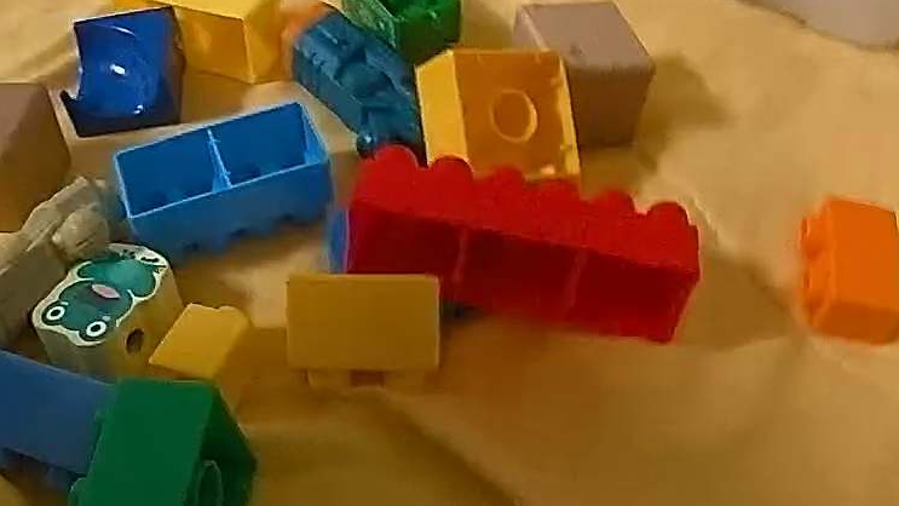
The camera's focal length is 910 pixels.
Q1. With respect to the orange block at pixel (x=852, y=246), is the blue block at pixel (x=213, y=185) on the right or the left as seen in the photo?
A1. Left

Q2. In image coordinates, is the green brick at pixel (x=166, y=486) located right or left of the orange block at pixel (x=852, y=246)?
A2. Left

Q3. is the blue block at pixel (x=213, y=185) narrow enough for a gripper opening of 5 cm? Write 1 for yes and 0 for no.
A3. 1

